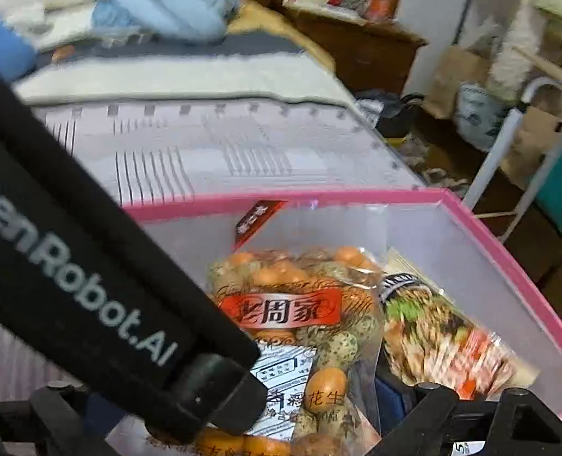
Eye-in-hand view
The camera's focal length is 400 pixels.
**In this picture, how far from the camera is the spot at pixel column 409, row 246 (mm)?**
367 millimetres

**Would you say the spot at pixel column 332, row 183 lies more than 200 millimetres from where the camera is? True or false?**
True

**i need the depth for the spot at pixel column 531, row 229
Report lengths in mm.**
1232 millimetres

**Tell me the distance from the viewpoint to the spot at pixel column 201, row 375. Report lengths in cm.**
7.7 centimetres

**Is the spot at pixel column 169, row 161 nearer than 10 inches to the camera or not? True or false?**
False

